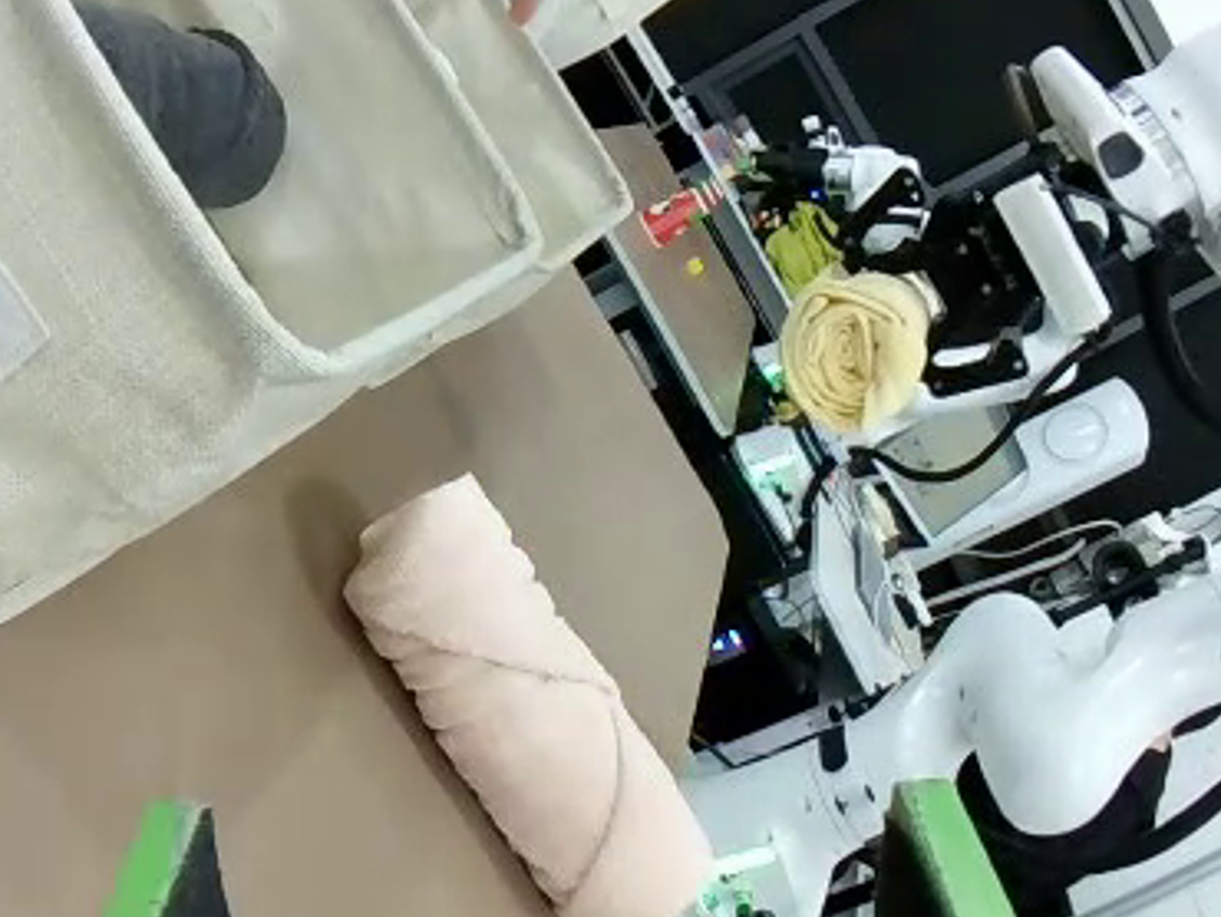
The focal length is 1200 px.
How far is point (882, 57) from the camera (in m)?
4.254
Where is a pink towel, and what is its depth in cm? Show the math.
Position in the image: (509, 704)
Edges: (454, 766), (602, 667)
Apparent size = √((602 − 454)² + (766 − 667)²) = 178 px
True size ≈ 7.5 cm
Distance = focal length × true size ÷ apparent size = 1200 × 7.5 ÷ 178 = 50.6 cm
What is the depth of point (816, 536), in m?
2.324
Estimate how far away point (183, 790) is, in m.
0.359
